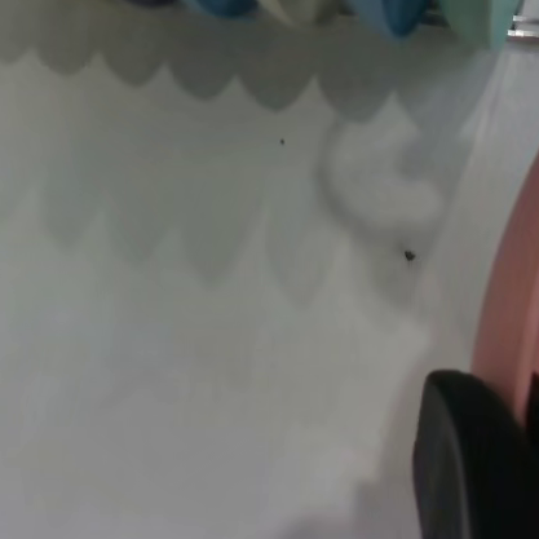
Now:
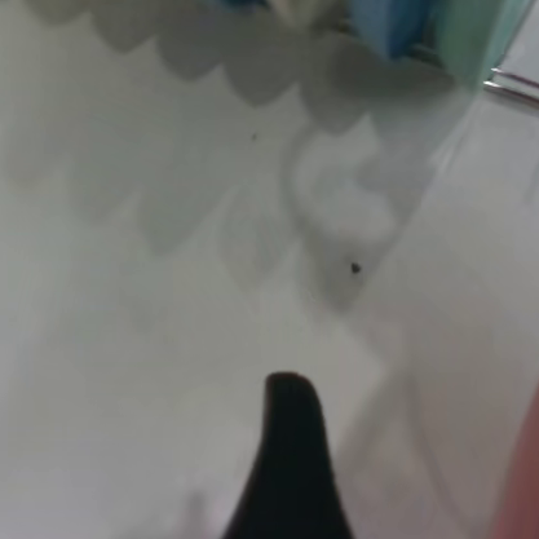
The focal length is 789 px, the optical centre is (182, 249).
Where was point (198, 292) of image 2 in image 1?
[255, 310]
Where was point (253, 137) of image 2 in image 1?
[281, 143]
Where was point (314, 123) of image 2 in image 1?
[340, 116]
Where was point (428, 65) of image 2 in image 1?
[445, 30]
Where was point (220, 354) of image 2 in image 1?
[288, 367]
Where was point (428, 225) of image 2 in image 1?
[476, 196]
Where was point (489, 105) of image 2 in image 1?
[517, 56]
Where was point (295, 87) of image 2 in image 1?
[314, 83]
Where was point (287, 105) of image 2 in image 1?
[309, 103]
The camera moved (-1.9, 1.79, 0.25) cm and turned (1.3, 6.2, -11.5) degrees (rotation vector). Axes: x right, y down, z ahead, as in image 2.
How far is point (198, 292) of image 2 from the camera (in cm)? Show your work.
Match in image 1: (255, 310)
Lens distortion: small
With the camera's turn undone = (255, 310) rotated by (-1.3, -6.2, 11.5) degrees = (155, 333)
Parallax in x = 155 - 198 = -43 px
Pixels from centre = 155 - 182 = -27 px
Depth = (focal length · move right - pixels from centre · move ahead) / parallax = (789 · (-1.9) - (-27) · 0.25) / (-43) = (-1499.1 - (-6.75)) / (-43) = -1492.35 / (-43) = 34.7 cm
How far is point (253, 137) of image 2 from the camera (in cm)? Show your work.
Match in image 1: (281, 143)
Lens distortion: small
With the camera's turn undone = (281, 143) rotated by (-1.3, -6.2, 11.5) degrees = (213, 175)
Parallax in x = 213 - 253 = -40 px
Pixels from centre = 213 - 182 = 31 px
Depth = (focal length · move right - pixels from centre · move ahead) / parallax = (789 · (-1.9) - 31 · 0.25) / (-40) = (-1499.1 - 7.75) / (-40) = -1506.85 / (-40) = 37.7 cm
